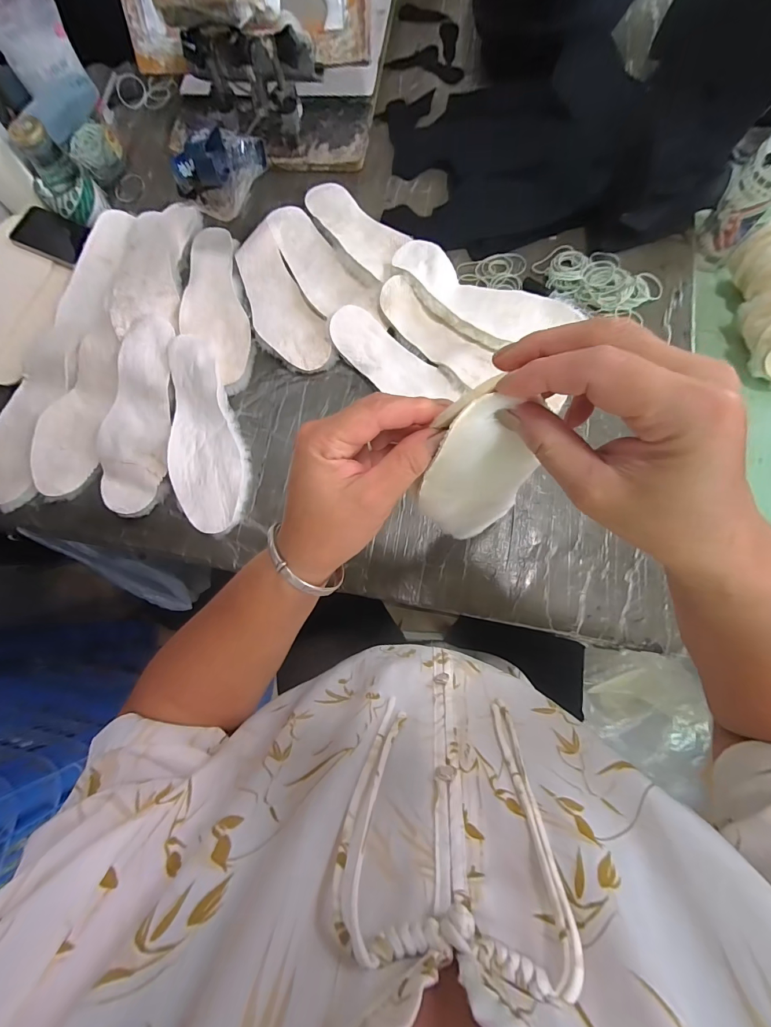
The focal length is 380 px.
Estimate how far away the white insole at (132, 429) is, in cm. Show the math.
Edges: (145, 316), (128, 517)
Actual size ≈ 27.6 cm
Apparent size = √((145 - 128)² + (517 - 316)²) = 202 px
Depth = focal length · actual size / apparent size = 380 · 27.6 / 202 = 51.9 cm
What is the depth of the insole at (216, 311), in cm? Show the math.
Edges: (203, 229), (231, 395)
Actual size ≈ 25.3 cm
Apparent size = √((231 - 203)² + (395 - 229)²) = 168 px
Depth = focal length · actual size / apparent size = 380 · 25.3 / 168 = 57.2 cm
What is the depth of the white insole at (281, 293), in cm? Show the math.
Edges: (244, 241), (318, 371)
Actual size ≈ 22.0 cm
Apparent size = √((318 - 244)² + (371 - 241)²) = 150 px
Depth = focal length · actual size / apparent size = 380 · 22.0 / 150 = 55.7 cm
